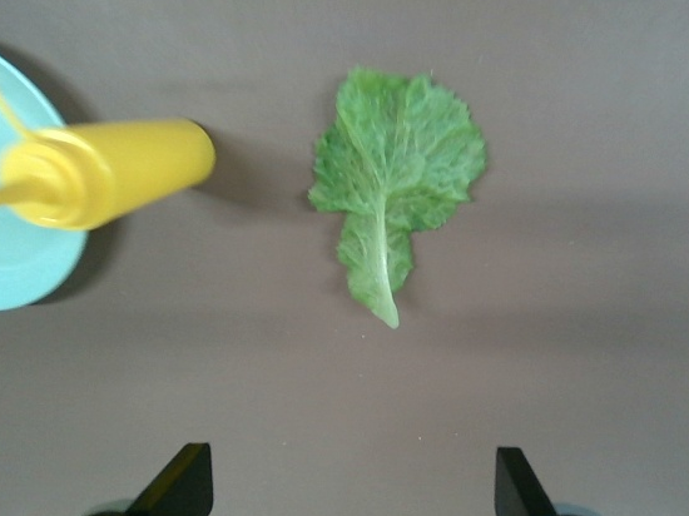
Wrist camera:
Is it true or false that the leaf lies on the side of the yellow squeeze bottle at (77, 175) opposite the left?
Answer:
true
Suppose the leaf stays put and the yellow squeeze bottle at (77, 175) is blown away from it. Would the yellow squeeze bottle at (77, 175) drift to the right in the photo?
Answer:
no
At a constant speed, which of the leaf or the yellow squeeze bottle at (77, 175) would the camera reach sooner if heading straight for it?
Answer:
the yellow squeeze bottle
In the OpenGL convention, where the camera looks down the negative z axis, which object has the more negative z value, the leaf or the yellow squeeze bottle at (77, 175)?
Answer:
the leaf
